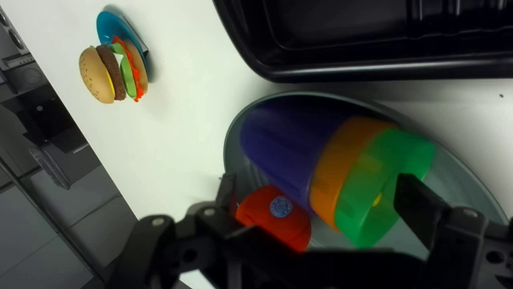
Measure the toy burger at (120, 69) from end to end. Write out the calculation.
Actual size ≈ 7.0 cm
Edges: (82, 79), (143, 64)
Size in the image = √((143 - 82)² + (79 - 64)²) = 63 px
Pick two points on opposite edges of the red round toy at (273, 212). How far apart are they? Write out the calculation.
Actual size ≈ 7.7 cm
Edges: (244, 198), (311, 231)
Size in the image = √((311 - 244)² + (231 - 198)²) = 75 px
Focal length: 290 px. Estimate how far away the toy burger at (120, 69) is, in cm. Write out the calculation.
Distance = focal length · actual size / size in the image = 290 · 7.0 / 63 = 32.2 cm
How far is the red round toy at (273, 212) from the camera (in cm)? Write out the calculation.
Distance = focal length · actual size / size in the image = 290 · 7.7 / 75 = 29.8 cm
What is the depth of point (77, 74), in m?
0.55
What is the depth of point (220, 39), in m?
0.28
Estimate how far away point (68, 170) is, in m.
2.44
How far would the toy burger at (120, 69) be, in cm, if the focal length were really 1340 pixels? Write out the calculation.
Distance = focal length · actual size / size in the image = 1340 · 7.0 / 63 = 148.9 cm
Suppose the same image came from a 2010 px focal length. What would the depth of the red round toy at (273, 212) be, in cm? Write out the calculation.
Distance = focal length · actual size / size in the image = 2010 · 7.7 / 75 = 206.4 cm
